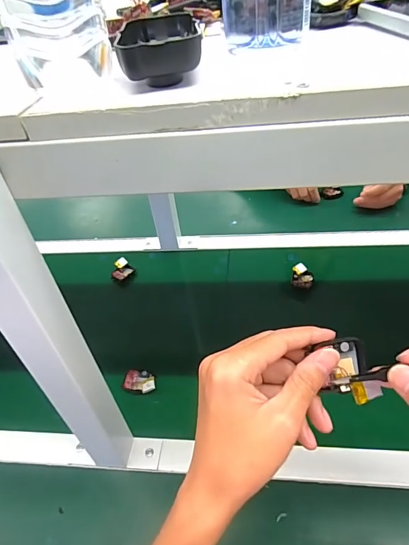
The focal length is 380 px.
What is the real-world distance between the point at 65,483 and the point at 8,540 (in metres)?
0.099

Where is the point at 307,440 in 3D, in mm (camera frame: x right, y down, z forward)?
(74, 121, 275)

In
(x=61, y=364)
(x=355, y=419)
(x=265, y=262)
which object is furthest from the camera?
(x=265, y=262)

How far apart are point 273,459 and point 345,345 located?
0.101 metres

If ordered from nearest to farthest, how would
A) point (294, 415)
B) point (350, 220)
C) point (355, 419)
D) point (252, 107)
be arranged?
point (252, 107)
point (294, 415)
point (355, 419)
point (350, 220)

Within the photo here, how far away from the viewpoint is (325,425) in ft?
0.907

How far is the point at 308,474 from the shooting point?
447mm

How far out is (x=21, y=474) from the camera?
49.8 cm

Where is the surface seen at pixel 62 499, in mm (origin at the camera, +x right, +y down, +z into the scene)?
(-169, 271, 455)

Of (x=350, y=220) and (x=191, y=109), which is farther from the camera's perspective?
(x=350, y=220)

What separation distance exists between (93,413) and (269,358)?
0.745ft

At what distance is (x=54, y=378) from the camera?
348mm

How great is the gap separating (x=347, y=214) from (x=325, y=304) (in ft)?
1.898

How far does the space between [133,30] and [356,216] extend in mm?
697

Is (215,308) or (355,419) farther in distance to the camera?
(215,308)

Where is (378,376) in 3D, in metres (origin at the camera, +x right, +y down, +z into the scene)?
(0.121, 0.072, 0.265)

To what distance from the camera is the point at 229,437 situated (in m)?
0.242

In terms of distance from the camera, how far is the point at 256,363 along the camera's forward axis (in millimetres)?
257

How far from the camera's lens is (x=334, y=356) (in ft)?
0.874

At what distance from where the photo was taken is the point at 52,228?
1.020 metres

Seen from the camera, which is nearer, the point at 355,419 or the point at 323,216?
the point at 355,419

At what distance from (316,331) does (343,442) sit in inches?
19.67

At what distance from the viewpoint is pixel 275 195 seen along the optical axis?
88.2 centimetres
